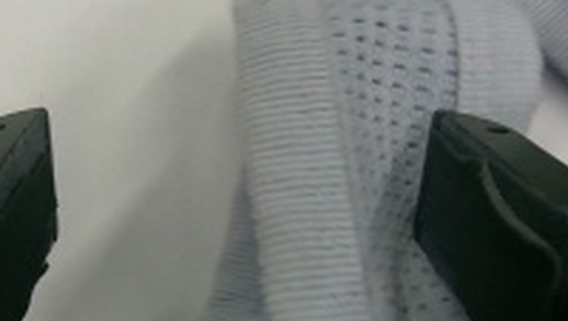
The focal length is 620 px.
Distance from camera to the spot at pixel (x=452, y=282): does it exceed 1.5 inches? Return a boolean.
True

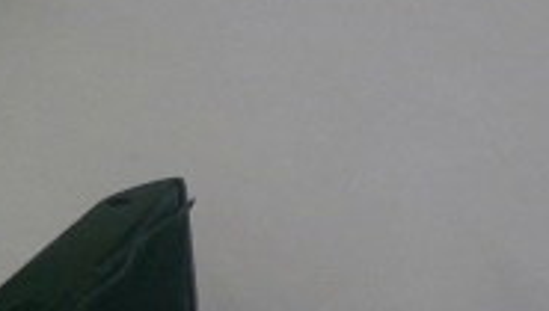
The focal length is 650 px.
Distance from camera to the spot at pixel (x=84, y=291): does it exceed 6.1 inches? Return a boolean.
False

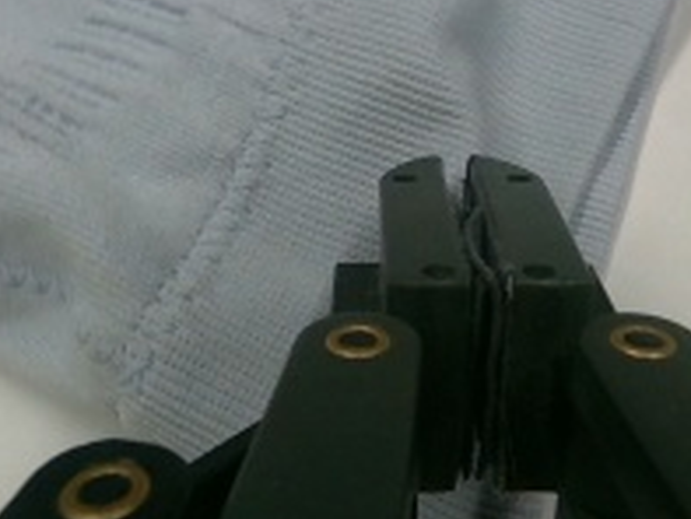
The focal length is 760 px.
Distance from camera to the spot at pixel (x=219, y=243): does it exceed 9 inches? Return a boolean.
False

